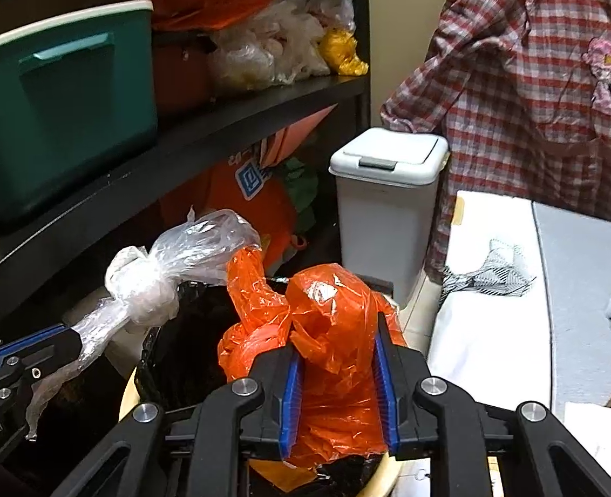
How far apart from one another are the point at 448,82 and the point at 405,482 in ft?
2.240

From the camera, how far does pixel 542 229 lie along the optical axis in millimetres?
402

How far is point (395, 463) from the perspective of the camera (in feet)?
0.709

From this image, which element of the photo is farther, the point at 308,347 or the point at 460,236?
the point at 460,236

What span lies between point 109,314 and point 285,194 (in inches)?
20.83

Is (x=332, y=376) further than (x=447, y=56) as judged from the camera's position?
No

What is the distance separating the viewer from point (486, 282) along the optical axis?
13.17 inches

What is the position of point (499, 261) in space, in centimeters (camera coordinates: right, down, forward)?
(23.5, 1.7, 35.6)

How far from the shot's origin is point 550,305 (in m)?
0.290

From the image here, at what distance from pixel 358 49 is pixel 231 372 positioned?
73.1 centimetres

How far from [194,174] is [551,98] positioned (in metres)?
0.665

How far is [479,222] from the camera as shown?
42.9cm

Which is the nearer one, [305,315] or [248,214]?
[305,315]

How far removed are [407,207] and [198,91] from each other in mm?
406

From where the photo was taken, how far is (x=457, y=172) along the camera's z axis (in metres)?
0.651

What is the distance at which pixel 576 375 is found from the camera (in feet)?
0.706

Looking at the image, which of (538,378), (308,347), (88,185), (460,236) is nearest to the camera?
(308,347)

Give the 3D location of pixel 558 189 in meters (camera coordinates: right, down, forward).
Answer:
(0.545, -0.129, 0.559)

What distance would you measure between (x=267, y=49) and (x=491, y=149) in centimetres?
50.8

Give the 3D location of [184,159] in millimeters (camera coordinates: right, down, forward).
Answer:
(-128, -92, 324)

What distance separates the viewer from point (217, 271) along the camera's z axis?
0.209m

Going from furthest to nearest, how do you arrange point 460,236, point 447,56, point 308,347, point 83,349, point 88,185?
point 447,56
point 460,236
point 88,185
point 83,349
point 308,347

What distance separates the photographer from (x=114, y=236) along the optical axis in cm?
36.0
